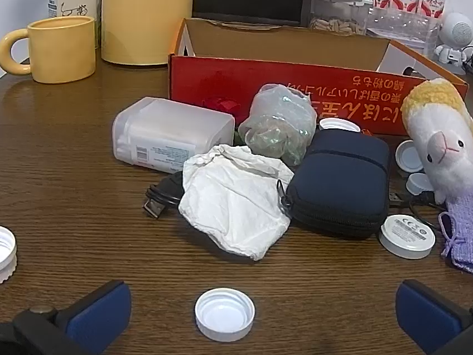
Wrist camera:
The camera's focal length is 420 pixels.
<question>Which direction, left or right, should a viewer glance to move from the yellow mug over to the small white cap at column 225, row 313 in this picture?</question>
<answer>right</answer>
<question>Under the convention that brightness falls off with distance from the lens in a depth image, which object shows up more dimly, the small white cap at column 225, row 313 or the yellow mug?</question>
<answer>the yellow mug</answer>
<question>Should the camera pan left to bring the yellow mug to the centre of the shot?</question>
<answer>yes</answer>
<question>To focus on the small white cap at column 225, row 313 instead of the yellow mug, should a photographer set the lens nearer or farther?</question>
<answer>nearer</answer>
